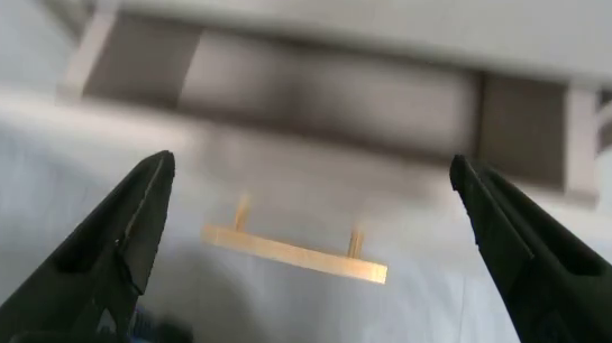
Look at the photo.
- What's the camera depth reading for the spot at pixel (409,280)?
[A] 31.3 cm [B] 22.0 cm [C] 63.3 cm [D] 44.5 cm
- C
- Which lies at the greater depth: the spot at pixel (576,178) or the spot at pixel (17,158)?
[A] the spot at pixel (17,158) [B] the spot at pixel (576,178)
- A
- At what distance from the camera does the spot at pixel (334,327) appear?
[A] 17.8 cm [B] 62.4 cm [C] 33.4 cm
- B
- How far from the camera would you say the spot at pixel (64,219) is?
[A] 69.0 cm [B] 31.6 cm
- A
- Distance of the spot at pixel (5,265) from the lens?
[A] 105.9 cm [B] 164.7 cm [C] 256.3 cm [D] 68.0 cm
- D
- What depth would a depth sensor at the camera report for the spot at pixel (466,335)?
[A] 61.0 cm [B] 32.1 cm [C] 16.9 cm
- A
